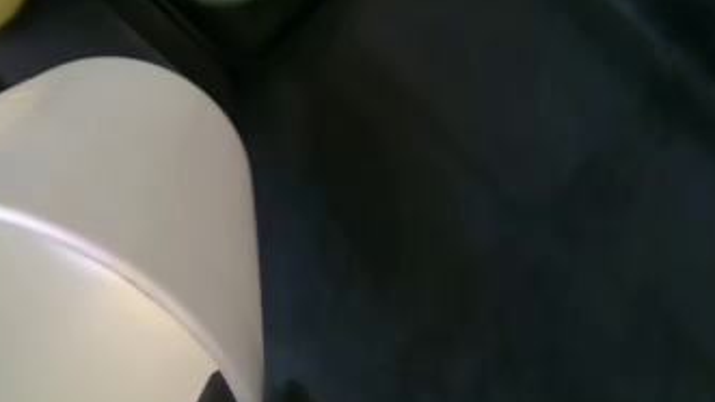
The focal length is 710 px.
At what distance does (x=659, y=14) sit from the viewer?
1.206 ft

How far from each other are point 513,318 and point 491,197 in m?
0.06

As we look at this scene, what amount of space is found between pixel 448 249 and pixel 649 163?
0.11 meters

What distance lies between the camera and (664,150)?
1.229 feet

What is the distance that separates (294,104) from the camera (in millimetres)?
328

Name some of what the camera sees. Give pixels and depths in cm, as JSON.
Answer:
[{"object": "cream cup", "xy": [1, 314], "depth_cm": 11.9}]

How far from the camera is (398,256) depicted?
34.3cm

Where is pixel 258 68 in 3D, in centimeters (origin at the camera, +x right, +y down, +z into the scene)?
(-4.7, -6.2, 32.3)

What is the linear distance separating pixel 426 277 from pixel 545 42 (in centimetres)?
12.8

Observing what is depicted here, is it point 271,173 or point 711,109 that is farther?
point 711,109

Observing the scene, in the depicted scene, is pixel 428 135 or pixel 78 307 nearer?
pixel 78 307

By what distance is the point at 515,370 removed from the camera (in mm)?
358

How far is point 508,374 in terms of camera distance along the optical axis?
357 millimetres

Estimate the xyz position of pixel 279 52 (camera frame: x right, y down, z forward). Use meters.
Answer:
(-0.037, -0.069, 0.326)

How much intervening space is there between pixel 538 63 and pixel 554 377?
15.2cm

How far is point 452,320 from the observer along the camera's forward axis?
35.0cm

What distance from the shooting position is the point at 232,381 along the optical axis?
0.260 feet

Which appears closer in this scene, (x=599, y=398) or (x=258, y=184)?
(x=258, y=184)
